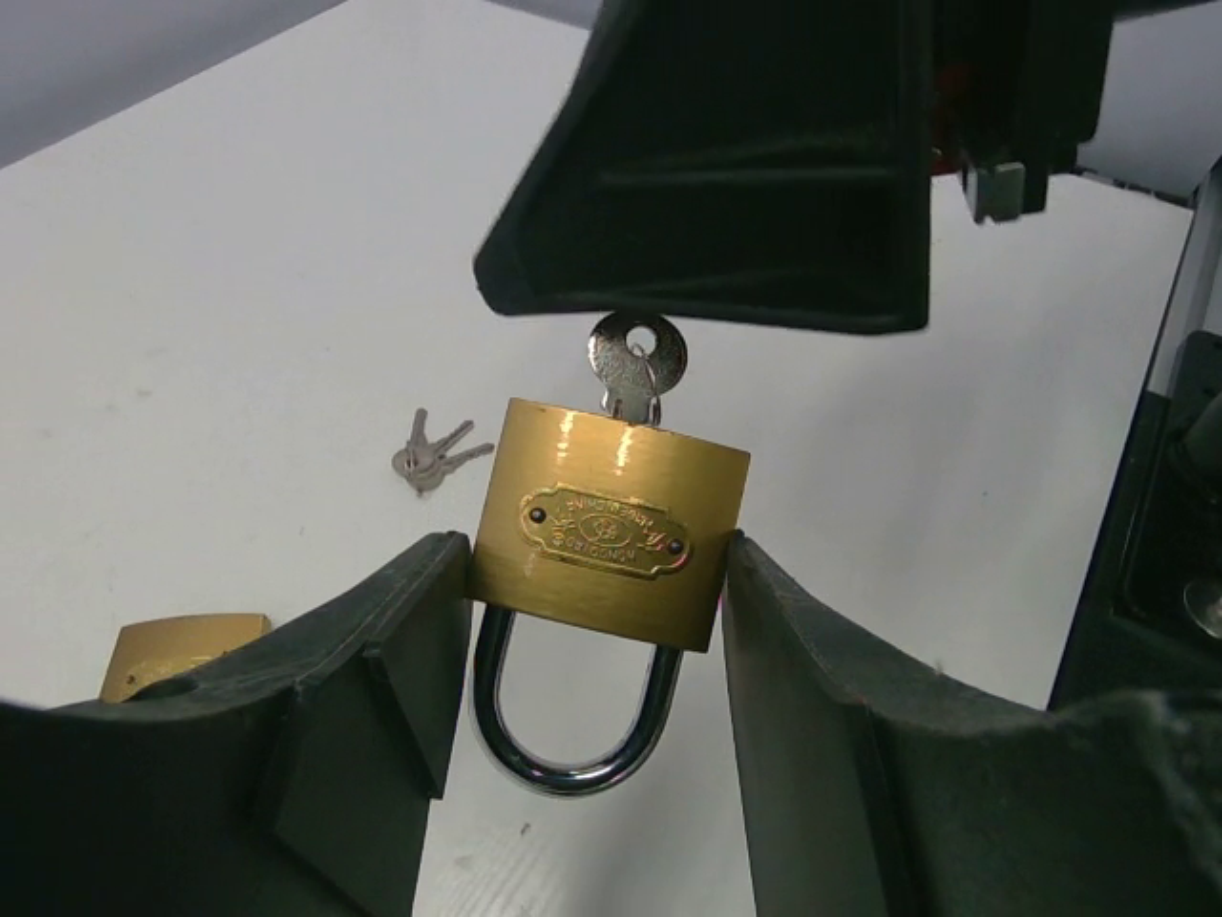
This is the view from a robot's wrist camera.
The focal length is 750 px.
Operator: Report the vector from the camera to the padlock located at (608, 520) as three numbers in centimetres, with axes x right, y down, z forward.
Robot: [-0.2, 1.0, 13.5]
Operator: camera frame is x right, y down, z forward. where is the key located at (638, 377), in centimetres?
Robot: [0.4, -1.7, 14.4]
